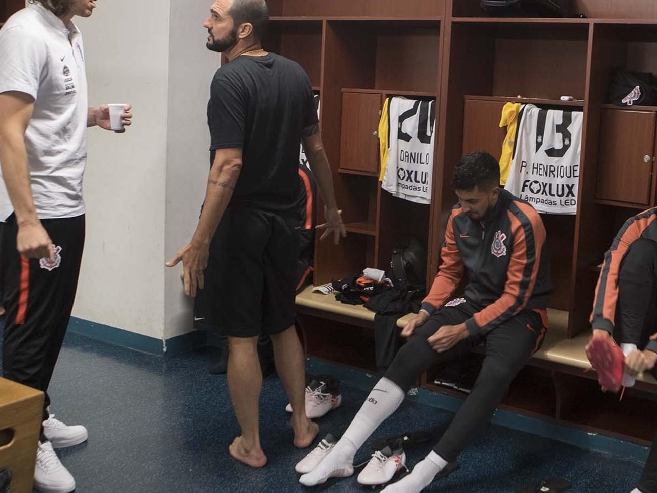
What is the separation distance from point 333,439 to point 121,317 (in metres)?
1.61

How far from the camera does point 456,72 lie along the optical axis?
357 cm

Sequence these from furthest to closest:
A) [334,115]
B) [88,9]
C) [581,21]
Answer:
[334,115] > [581,21] > [88,9]

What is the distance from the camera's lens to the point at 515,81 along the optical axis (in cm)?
386

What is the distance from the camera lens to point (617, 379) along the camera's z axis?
2761 mm

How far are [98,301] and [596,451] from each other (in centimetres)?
243

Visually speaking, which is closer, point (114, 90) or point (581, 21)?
point (581, 21)

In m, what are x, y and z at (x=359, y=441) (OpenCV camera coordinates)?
(0.10, 0.64, 2.96)

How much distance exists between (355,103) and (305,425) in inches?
59.0

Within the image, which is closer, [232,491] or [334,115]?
[232,491]

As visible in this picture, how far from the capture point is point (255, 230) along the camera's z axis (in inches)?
112

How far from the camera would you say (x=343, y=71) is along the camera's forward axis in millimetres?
4021

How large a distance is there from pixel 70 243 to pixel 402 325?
1.36 m

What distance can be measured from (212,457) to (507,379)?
1028mm

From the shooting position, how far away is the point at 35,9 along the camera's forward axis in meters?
2.54

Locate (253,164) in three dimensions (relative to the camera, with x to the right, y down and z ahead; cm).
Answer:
(-23, -26, 283)

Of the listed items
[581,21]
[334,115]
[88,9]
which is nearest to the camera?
[88,9]

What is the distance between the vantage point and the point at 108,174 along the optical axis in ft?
14.0

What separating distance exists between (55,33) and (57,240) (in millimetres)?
590

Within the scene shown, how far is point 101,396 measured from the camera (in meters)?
3.63

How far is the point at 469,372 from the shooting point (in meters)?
3.65

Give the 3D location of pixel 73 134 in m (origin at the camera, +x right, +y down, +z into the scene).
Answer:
(-0.74, -0.33, 2.62)

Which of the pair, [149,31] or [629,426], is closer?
[629,426]
